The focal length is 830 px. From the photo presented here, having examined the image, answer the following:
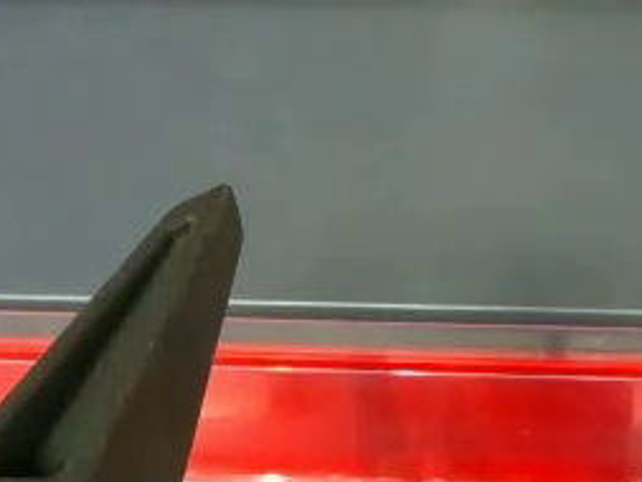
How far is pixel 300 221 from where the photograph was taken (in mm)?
193

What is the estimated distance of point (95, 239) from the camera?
0.20 metres

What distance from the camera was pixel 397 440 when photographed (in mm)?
181

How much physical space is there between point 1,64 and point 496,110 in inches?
5.34

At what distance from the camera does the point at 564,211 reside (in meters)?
0.18

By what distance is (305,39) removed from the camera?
236 mm

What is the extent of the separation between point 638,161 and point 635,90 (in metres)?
0.03

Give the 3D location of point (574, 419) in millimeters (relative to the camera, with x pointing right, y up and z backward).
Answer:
(53, -38, -169)

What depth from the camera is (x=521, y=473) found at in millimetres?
178

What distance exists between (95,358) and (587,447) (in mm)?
111

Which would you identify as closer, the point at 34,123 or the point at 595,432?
the point at 595,432

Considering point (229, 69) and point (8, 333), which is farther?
point (229, 69)

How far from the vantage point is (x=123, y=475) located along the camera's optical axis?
94 millimetres

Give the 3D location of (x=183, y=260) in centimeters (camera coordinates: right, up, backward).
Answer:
(-1.7, -0.3, -11.7)

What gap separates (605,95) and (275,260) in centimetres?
9.1

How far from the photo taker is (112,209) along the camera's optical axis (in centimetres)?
20.6

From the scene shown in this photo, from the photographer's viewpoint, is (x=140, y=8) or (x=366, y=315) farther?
(x=140, y=8)
